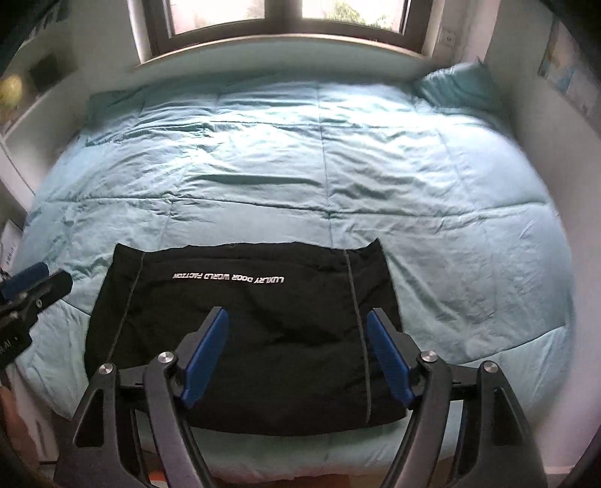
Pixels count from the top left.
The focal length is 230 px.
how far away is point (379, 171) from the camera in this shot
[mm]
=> 554 mm
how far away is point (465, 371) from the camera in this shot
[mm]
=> 69 mm
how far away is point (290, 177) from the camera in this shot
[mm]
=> 543 mm
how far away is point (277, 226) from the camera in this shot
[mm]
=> 486 mm
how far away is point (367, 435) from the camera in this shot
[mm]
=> 278 mm
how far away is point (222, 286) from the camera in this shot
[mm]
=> 324 mm
